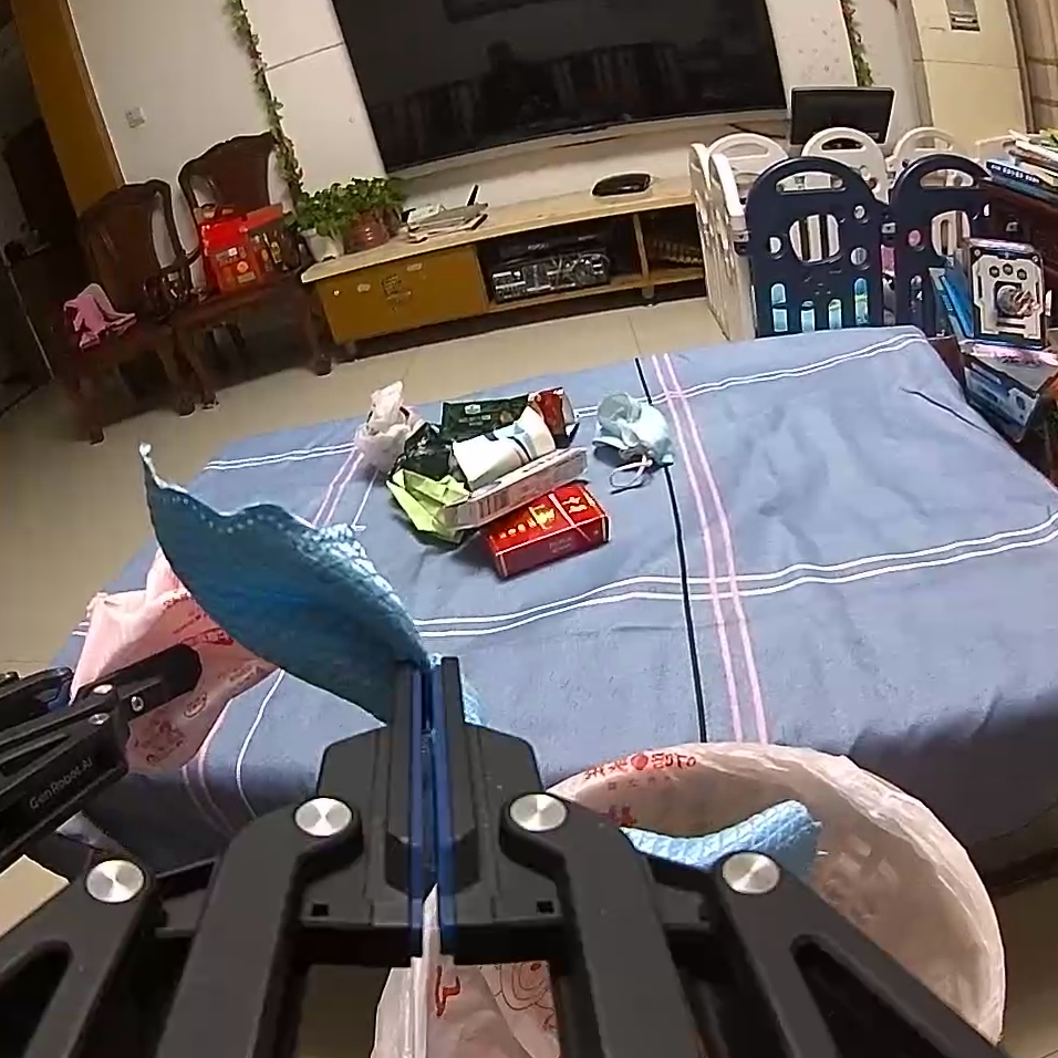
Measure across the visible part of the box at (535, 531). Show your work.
Actual size ≈ 9.2 cm
Edges: (489, 548), (601, 508)
Size in the image = √((601 − 489)² + (548 − 508)²) = 119 px
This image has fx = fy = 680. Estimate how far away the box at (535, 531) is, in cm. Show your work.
Distance from the camera = focal length × actual size / size in the image = 680 × 9.2 / 119 = 52.6 cm
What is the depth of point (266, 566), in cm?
12.3
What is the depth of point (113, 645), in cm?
22.9
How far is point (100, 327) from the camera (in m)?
2.789
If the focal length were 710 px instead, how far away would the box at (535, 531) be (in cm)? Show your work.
Distance from the camera = focal length × actual size / size in the image = 710 × 9.2 / 119 = 54.9 cm
